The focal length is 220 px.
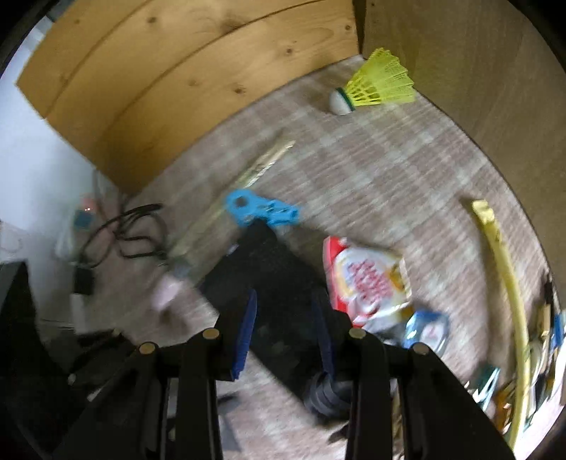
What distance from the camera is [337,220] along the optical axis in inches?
5.81

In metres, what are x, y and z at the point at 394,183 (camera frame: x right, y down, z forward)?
(0.082, -0.038, 0.142)

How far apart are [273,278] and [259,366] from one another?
0.066 metres

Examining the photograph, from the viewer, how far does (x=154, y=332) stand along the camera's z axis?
16.8 centimetres

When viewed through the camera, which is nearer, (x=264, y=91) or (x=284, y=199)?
(x=284, y=199)

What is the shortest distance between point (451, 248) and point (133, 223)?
314mm

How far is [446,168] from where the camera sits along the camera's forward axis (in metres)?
0.131

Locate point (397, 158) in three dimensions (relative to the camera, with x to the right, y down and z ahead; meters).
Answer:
(0.089, -0.060, 0.146)

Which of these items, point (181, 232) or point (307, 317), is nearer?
point (307, 317)

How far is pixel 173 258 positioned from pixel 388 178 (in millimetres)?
190

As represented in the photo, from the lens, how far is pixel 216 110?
20.3 centimetres

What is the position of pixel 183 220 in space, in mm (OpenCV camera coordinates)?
(-94, -14, 190)

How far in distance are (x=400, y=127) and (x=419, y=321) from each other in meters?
0.154

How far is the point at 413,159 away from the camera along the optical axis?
0.142m

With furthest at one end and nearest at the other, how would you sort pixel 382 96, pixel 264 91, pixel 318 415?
pixel 264 91 → pixel 382 96 → pixel 318 415

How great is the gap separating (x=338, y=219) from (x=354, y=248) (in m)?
0.025

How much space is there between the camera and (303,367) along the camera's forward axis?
0.412 ft

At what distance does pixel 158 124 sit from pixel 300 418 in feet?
0.976

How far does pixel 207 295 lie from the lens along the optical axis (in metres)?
0.160

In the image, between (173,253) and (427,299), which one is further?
(173,253)

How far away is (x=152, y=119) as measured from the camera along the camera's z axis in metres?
0.178

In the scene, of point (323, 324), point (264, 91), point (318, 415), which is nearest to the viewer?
point (323, 324)

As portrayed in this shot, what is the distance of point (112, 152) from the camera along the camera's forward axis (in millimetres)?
180
